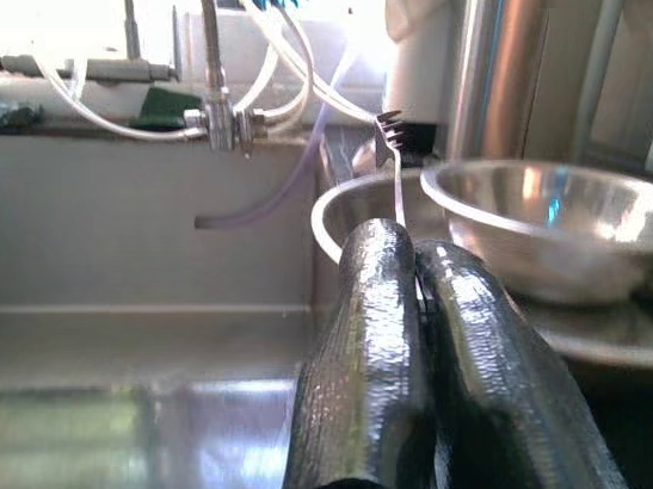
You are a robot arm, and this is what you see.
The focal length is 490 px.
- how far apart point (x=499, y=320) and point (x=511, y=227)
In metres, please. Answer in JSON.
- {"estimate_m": 0.128}
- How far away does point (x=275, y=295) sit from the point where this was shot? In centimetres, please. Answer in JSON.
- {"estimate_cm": 62.2}
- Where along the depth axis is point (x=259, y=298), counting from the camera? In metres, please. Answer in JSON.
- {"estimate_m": 0.625}
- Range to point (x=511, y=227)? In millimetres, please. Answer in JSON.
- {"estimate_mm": 184}
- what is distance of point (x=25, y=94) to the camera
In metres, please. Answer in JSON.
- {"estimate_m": 0.540}
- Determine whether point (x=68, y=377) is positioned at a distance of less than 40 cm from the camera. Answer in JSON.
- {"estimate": false}
